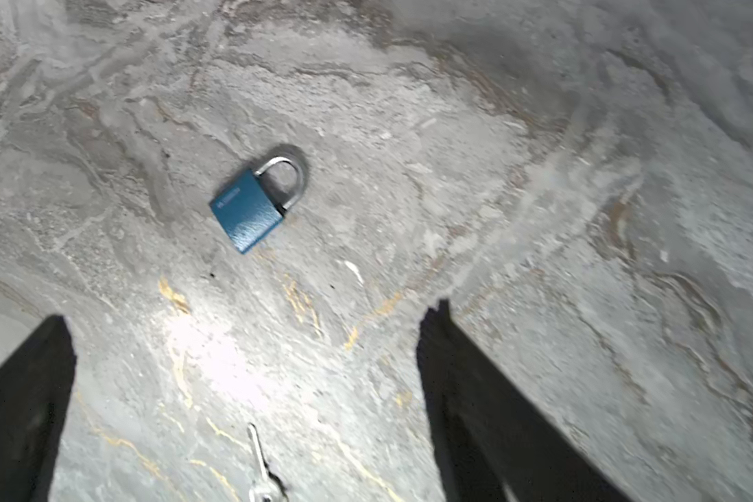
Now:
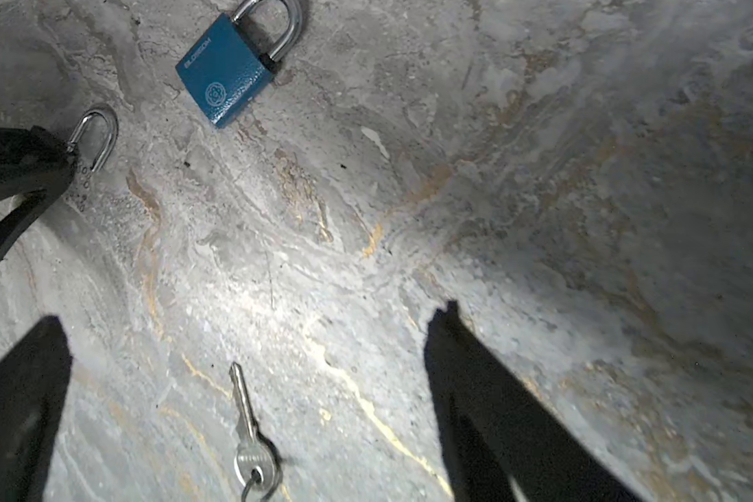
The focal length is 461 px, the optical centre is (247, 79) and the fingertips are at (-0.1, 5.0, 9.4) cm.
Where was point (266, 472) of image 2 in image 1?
[274, 498]
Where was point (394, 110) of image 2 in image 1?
[367, 251]
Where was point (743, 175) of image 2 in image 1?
[552, 310]
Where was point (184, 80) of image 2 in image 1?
[216, 215]
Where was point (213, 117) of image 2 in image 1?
[239, 245]
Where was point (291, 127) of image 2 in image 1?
[295, 255]
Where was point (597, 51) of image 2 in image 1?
[486, 229]
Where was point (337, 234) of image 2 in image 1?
[327, 333]
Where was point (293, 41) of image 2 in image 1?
[300, 195]
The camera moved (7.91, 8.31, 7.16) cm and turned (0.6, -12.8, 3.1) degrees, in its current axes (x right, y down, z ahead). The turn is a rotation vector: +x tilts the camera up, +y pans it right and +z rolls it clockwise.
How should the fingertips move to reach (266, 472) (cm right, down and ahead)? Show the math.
Match in image 1: (274, 498)
Lens distortion: small
Without the rotation = (274, 498) rotated by (-0.6, 12.8, -3.1) degrees = (406, 521)
Parallax in x = 406 - 266 = 140 px
Pixels from centre = 406 - 247 = 159 px
Depth = (focal length * move right - pixels from centre * move ahead) / parallax = (461 * 7.91 - 159 * 7.16) / 140 = (3646.51 - 1138.44) / 140 = 2508.07 / 140 = 17.9 cm
Right of the camera ~ 0.8 cm
Down from the camera ~ 14.3 cm
Offset = (right, down, depth) - fingertips = (0.8, 14.3, 17.9) - (-0.1, 5.0, 9.4) = (0.9, 9.3, 8.5) cm
Would the fingertips close on that exact spot? no
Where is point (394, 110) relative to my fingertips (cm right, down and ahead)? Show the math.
Match in image 1: (367, 251)
Lens distortion: small, but non-square pixels can throw off triangulation
Estimated depth ~ 18.1 cm
Right of the camera = (x - centre x) * depth / focal length = (394 - 247) * 18.1 / 461 = 5.8 cm
Down from the camera = (y - centre y) * depth / focal length = (110 - 79) * 18.1 / 461 = 1.2 cm
Offset = (right, down, depth) - fingertips = (5.8, 1.2, 18.1) - (-0.1, 5.0, 9.4) = (5.9, -3.8, 8.7) cm
Would the fingertips close on that exact spot? no
